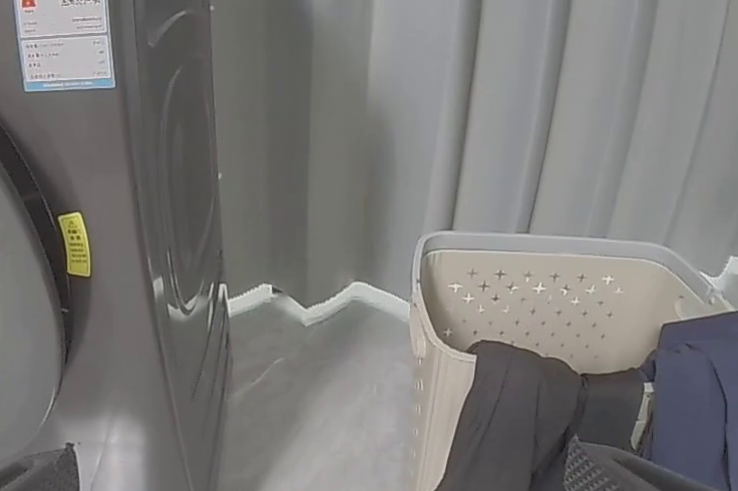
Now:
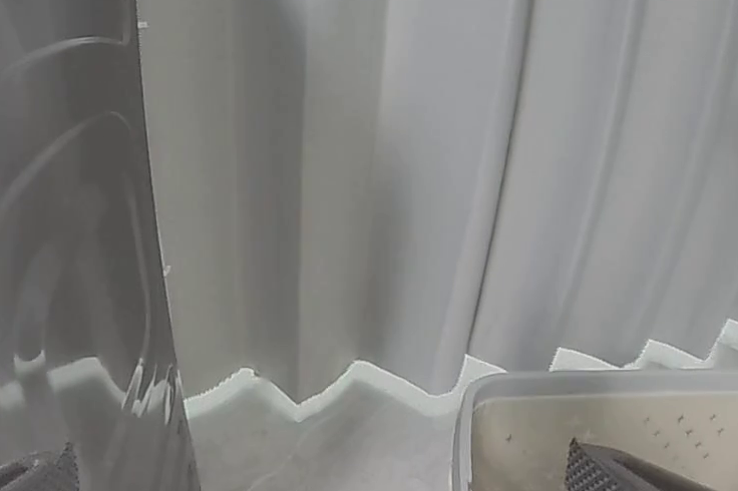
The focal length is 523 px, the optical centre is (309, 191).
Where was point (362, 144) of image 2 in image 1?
[356, 100]
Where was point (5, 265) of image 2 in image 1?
[170, 108]
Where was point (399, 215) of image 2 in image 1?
[384, 156]
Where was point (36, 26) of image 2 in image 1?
out of view
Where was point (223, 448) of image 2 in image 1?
[248, 340]
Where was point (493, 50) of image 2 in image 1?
[448, 29]
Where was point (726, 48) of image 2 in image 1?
[637, 26]
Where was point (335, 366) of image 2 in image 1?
[337, 281]
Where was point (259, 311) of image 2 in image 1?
[277, 231]
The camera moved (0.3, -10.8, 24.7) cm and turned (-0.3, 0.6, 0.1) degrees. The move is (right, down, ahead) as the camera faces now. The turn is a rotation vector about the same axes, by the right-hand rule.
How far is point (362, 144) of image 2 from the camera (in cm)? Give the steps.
Match in image 1: (356, 100)
Lens distortion: small
With the camera's turn undone = (356, 100) rotated by (0.3, -0.6, -0.1) degrees = (350, 97)
Parallax in y = 97 − 144 = -47 px
Pixels from centre = 97 − 191 = -94 px
Depth = (focal length × move down − pixels from centre × move ahead) / parallax = (523 × (-10.8) − (-94) × 24.7) / (-47) = (-5648.4 − (-2321.8)) / (-47) = -3326.6 / (-47) = 70.8 cm
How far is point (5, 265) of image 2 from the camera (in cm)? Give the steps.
Match in image 1: (170, 108)
Lens distortion: too large to triangulate
Depth ≈ 20.7 cm
